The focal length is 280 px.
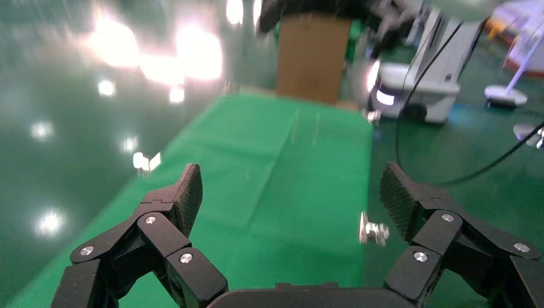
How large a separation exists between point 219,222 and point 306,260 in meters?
0.206

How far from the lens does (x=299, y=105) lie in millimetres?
1031

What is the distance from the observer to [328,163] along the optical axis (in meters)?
0.814

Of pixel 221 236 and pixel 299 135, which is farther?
pixel 299 135

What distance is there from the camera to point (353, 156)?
854mm

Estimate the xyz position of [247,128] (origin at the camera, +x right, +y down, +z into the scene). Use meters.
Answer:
(-0.081, -0.094, 0.895)

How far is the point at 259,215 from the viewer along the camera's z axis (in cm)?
65.3

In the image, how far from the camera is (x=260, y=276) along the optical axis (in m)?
0.546

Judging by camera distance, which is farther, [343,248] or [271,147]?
[271,147]

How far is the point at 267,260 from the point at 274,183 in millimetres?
215

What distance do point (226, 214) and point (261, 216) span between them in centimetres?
8.2

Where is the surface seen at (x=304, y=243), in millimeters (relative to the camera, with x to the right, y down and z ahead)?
(70, 189, 611)

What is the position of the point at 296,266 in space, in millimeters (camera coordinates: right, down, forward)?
(49, 223, 569)

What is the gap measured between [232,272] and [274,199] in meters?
0.207

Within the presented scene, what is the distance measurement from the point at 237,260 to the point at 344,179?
371 mm

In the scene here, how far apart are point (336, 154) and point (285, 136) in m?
0.167

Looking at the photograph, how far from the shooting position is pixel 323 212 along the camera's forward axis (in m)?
0.682

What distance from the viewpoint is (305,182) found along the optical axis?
749mm

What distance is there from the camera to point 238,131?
87.9 centimetres

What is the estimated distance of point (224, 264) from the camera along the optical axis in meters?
0.560
